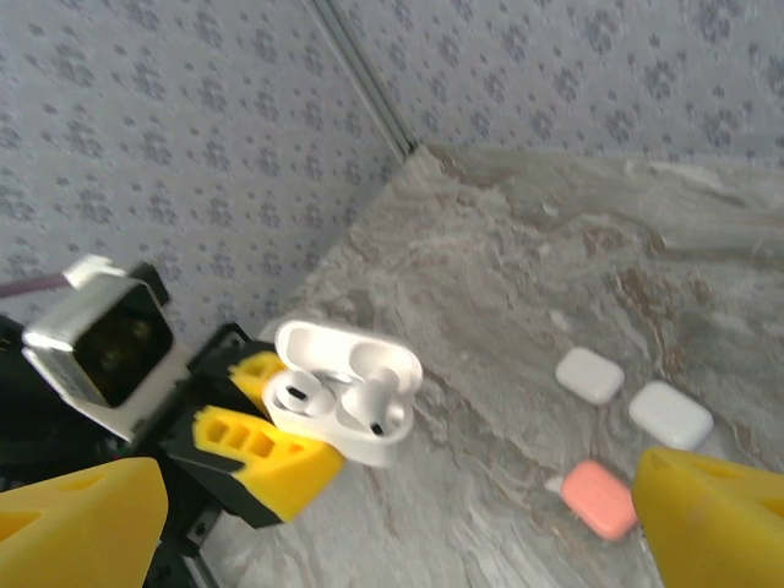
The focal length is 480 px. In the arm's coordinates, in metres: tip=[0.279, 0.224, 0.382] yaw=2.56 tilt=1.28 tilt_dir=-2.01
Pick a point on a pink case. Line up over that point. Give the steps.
Pink case: pixel (599, 497)
Going straight down, the gripper lands: below the picture
Error right in the picture ≈ 0.011 m
Error up in the picture ≈ 0.114 m
Picture right, in the arm's axes = (cos(yaw), sin(yaw)) = (cos(2.56), sin(2.56)) = (-0.836, 0.549)
Picture up, in the arm's axes = (-sin(yaw), cos(yaw)) = (-0.549, -0.836)
Move = error right × picture right + error up × picture up = 0.011 × (-0.836, 0.549) + 0.114 × (-0.549, -0.836) = (-0.072, -0.089) m
Goal = tip + move = (0.279, 0.224) + (-0.072, -0.089) = (0.207, 0.135) m
Length of the move = √((-0.072)² + (-0.089)²) = 0.114 m
Already lined up (within 0.02 m)? 0.114 ≥ 0.02, so no
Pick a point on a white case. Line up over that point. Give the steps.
White case: pixel (589, 375)
Going straight down, the gripper lands: below the picture
Error right in the picture ≈ 0.036 m
Error up in the picture ≈ 0.224 m
Picture right, in the arm's axes = (cos(yaw), sin(yaw)) = (cos(2.56), sin(2.56)) = (-0.836, 0.549)
Picture up, in the arm's axes = (-sin(yaw), cos(yaw)) = (-0.549, -0.836)
Move = error right × picture right + error up × picture up = 0.036 × (-0.836, 0.549) + 0.224 × (-0.549, -0.836) = (-0.153, -0.167) m
Goal = tip + move = (0.279, 0.224) + (-0.153, -0.167) = (0.126, 0.057) m
Length of the move = √((-0.153)² + (-0.167)²) = 0.226 m
Already lined up (within 0.02 m)? 0.226 ≥ 0.02, so no
